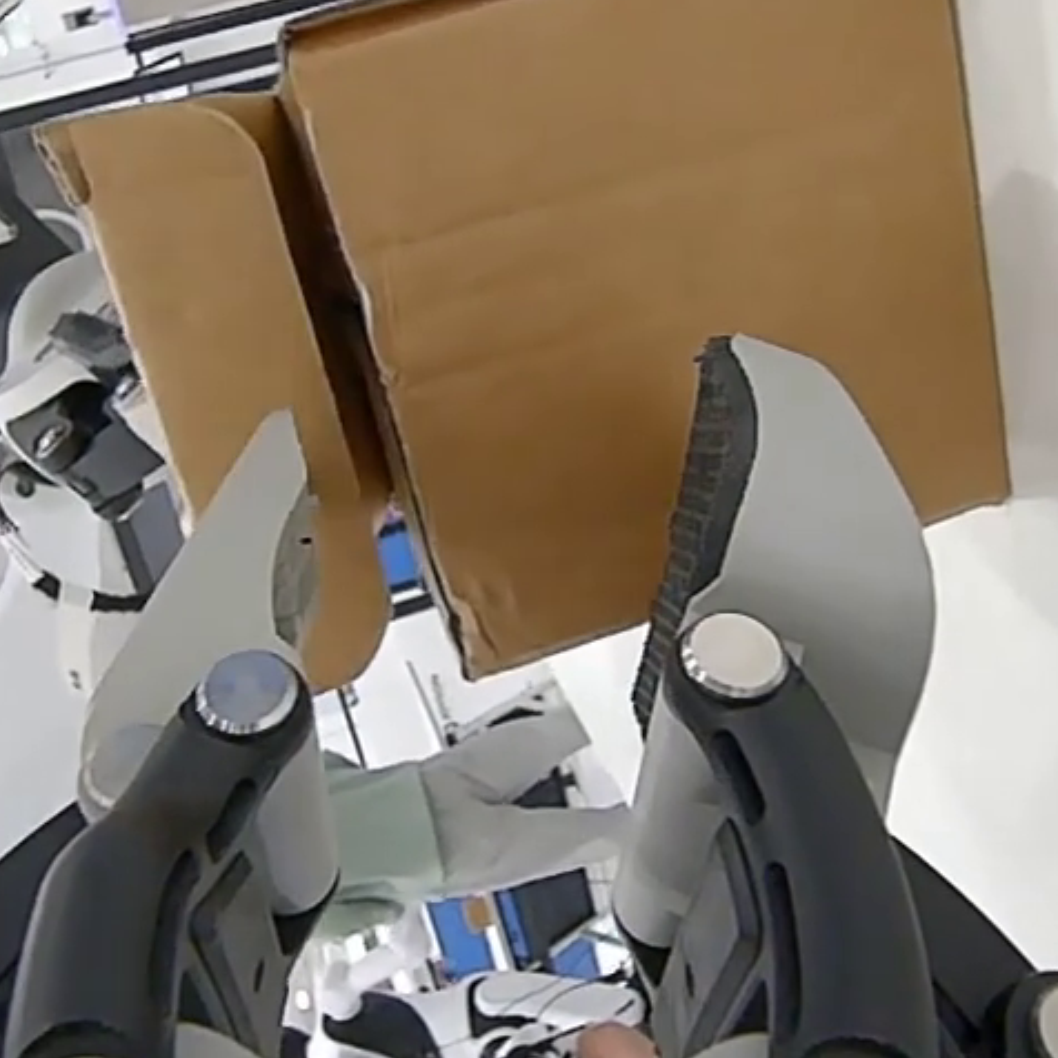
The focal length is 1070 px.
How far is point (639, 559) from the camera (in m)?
0.141
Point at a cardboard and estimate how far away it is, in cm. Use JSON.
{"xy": [530, 183], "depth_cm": 12.5}
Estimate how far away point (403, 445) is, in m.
0.132
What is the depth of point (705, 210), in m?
0.128
